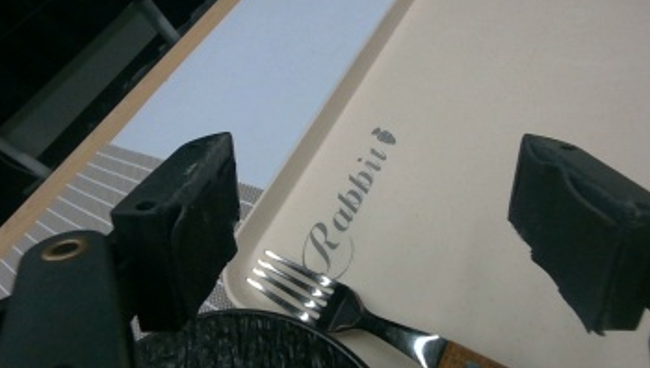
(1) Looking at this photo, is point 506,108 farther from the camera than point 225,186?
Solution: Yes
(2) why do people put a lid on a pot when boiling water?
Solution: The lid traps heat so the water boils faster.
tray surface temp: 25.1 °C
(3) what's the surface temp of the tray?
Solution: 25.1 °C
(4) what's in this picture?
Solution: An open black gripper is above a cream tray with a metal fork on it and a dark round item at the bottom edge.
(5) Work out which of point 487,106 and point 147,23 is closer to the camera. Use a full sentence.
Solution: Measured from the camera, the closer of point 487,106 and point 147,23 is point 487,106.
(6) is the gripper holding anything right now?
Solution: No, the jaws are open with nothing held between them.
(7) Can you tell me which is farther away, point 585,175 or the fork @ 364,320? Use a full sentence.
Solution: From the camera's viewpoint, the farther of point 585,175 and the fork @ 364,320 is the fork @ 364,320.
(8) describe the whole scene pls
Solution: A cream tray with grey script lettering sits on a table, partly over a grey striped mat and a pale blue surface. A fork with a wooden handle lies across the tray near a black textured round object. Two black gripper jaws frame the view, and the background at the top left is dark.
